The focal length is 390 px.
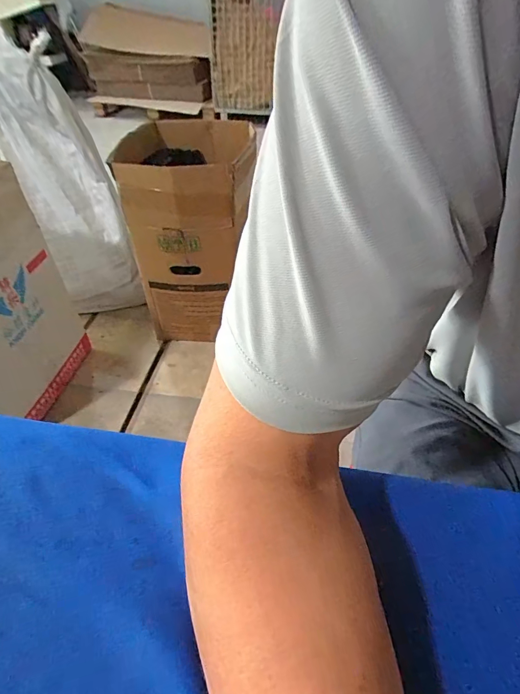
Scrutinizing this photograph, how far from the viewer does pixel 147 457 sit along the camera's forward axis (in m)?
0.26

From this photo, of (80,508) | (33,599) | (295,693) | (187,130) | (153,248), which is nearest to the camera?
(295,693)

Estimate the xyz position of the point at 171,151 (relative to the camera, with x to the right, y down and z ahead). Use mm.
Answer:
(-279, -596, 1312)

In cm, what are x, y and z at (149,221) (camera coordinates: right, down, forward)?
(-28.6, -31.3, 105.4)

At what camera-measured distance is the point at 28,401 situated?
118.2 cm

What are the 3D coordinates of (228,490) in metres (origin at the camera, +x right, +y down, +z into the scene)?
(-0.014, 0.062, 0.160)

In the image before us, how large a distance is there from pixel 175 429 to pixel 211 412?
869 mm

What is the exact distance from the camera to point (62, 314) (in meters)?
1.32

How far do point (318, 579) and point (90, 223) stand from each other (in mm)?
1399

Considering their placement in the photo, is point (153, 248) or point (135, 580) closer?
point (135, 580)

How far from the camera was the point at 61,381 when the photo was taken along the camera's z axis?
42.77 inches

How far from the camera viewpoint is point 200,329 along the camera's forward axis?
4.168 feet

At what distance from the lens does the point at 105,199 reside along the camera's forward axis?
1.34 meters

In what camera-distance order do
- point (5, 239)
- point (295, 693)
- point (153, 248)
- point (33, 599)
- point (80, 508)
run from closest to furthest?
1. point (295, 693)
2. point (33, 599)
3. point (80, 508)
4. point (5, 239)
5. point (153, 248)

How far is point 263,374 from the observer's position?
0.16m

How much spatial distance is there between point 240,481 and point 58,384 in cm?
107.7

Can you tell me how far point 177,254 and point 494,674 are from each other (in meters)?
1.06

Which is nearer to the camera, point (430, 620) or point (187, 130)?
point (430, 620)

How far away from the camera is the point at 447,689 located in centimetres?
16.8

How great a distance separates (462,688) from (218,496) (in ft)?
0.50

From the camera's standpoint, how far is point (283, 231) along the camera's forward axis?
0.484 feet

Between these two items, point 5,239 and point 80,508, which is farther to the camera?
point 5,239

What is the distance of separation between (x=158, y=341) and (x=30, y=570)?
3.733 ft
